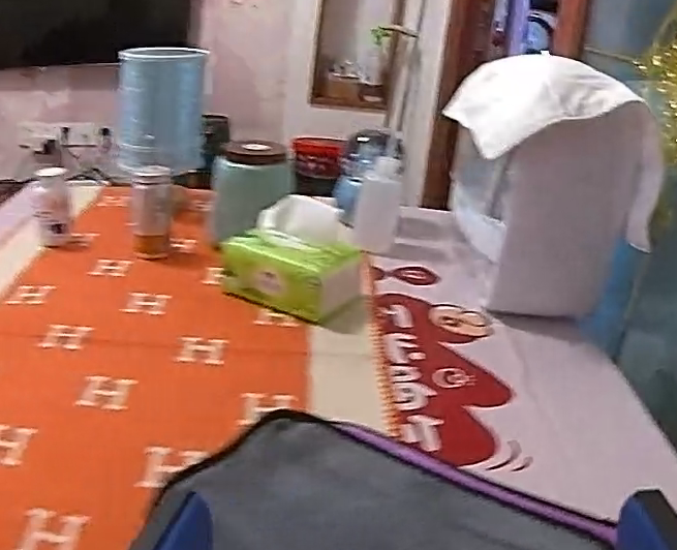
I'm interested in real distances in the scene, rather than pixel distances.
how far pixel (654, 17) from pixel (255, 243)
approximately 21.7 in
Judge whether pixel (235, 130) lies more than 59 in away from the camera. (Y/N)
Y
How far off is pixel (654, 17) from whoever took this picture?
approximately 25.9 in
